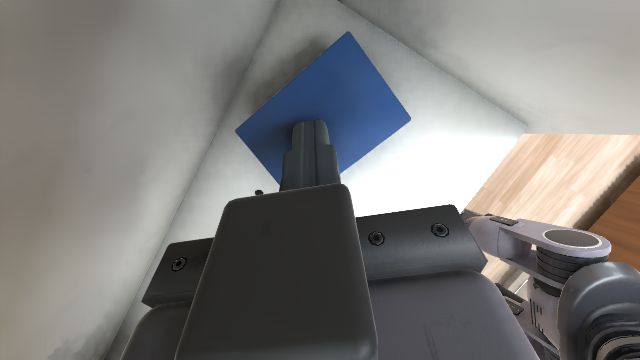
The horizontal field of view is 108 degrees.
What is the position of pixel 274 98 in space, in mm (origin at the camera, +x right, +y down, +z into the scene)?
(-30, -55, 159)

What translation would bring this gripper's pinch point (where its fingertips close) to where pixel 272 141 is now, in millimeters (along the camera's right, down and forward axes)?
(-28, 0, 9)

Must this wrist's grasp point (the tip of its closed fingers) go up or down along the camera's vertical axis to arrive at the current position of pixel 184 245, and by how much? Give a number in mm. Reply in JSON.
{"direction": "down", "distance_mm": 48}

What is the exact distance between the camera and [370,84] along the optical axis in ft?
0.51

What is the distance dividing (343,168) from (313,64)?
0.07 m

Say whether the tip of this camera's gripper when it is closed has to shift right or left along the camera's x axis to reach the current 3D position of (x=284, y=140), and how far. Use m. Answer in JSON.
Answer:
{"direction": "left", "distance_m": 0.020}

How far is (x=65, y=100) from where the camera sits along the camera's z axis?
8.8cm

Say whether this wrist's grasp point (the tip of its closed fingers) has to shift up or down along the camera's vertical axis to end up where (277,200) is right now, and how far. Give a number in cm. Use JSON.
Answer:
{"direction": "down", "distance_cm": 3.1}

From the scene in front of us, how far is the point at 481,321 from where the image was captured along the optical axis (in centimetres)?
4.9

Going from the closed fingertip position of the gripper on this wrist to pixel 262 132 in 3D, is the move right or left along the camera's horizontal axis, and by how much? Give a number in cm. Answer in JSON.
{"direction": "left", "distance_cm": 3.5}

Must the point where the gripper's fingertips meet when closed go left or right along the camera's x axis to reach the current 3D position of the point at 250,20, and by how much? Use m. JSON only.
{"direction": "left", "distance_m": 0.045}

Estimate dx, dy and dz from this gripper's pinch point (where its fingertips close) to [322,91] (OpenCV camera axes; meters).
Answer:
(0.006, -0.032, 0.001)

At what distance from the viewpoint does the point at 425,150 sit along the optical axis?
20.9 cm

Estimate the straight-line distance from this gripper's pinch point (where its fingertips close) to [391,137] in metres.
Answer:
0.09

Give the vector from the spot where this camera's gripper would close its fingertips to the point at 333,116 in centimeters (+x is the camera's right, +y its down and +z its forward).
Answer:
(1.4, -1.6, 0.3)

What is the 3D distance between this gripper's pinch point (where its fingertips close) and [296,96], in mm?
31

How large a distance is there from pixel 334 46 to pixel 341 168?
7.8 centimetres

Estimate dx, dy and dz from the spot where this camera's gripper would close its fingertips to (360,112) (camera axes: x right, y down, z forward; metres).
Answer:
(0.032, -0.018, 0.002)

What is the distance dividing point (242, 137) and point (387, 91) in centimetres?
10.2

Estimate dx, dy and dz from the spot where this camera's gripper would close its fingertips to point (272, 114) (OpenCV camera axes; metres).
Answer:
(-0.028, -0.018, 0.005)
